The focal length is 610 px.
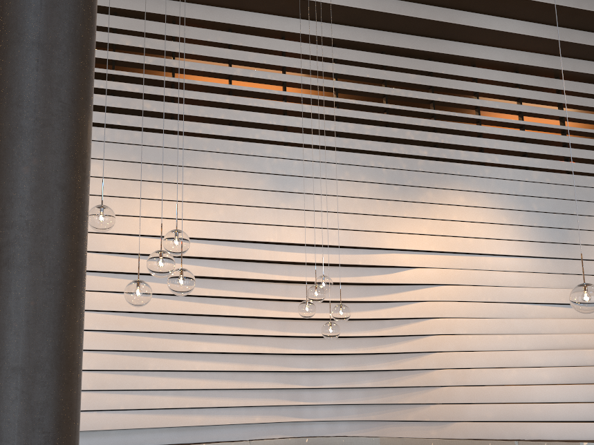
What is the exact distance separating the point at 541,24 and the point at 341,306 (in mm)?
4416

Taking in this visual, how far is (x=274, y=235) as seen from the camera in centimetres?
614

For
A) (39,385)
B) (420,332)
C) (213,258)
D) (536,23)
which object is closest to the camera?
(39,385)

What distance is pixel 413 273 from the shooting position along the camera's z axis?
258 inches

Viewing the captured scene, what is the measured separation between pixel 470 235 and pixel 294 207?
2041 mm

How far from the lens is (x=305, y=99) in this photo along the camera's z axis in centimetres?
676

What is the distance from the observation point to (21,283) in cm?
198

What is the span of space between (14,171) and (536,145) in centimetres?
662

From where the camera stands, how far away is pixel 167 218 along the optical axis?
5.85 metres

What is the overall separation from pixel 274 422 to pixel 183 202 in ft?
8.77

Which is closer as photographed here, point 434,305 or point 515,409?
point 515,409

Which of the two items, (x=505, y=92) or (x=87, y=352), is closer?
(x=87, y=352)

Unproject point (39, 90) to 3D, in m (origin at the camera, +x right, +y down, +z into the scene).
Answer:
(-0.91, -0.46, 2.18)

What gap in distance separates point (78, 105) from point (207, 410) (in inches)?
171

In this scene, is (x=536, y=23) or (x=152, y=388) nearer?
(x=152, y=388)

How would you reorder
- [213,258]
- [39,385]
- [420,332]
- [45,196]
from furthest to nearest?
[420,332], [213,258], [45,196], [39,385]

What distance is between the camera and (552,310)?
22.6 ft

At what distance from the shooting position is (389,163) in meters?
6.77

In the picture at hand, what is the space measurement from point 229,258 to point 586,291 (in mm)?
3487

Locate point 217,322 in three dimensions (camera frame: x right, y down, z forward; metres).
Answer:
(-0.79, 0.99, 5.99)

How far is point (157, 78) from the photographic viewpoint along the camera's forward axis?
6.24m

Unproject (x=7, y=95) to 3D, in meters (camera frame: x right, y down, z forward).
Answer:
(-1.02, -0.45, 2.16)

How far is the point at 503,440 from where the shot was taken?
19.3 ft
